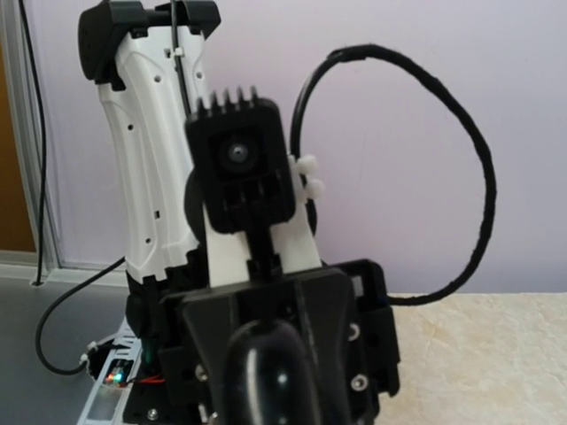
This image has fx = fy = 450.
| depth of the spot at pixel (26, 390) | 18.6 in. |
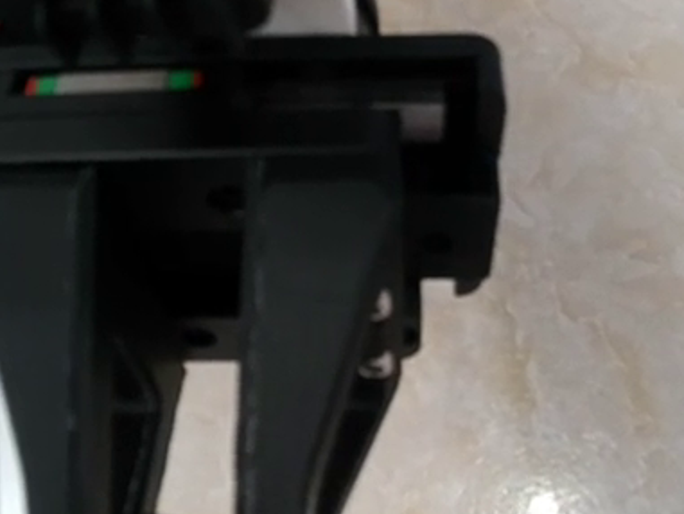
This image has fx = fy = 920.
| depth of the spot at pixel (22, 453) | 4.8 in. |
